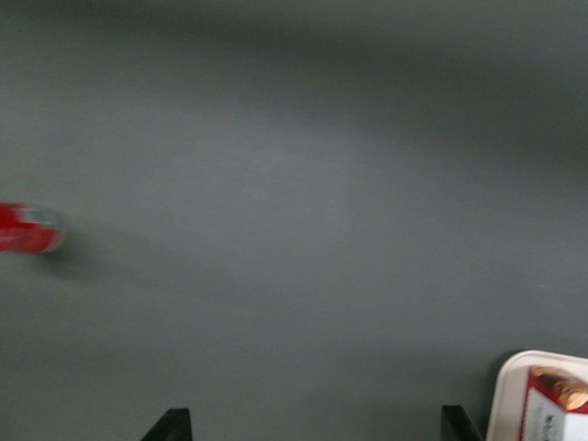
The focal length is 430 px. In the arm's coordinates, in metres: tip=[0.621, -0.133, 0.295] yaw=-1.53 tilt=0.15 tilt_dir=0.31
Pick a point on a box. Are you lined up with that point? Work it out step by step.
Box: at (566, 422)
Spot straight below the gripper: (343, 315)
Gap right in the image: about 0.190 m
Gap up in the image: about -0.082 m
Image right, in the arm's axes = (cos(yaw), sin(yaw)) = (cos(-1.53), sin(-1.53)) = (0.041, -0.999)
Image up, in the arm's axes = (-sin(yaw), cos(yaw)) = (0.999, 0.041)
Move = gap right * image right + gap up * image up = 0.190 * (0.041, -0.999) + (-0.082) * (0.999, 0.041) = (-0.074, -0.193) m
New position = tip + move = (0.621, -0.133) + (-0.074, -0.193) = (0.547, -0.326) m
Distance to move = sqrt((-0.074)^2 + (-0.193)^2) = 0.207 m
Lined up (within 0.02 m)? 0.207 >= 0.02, so no
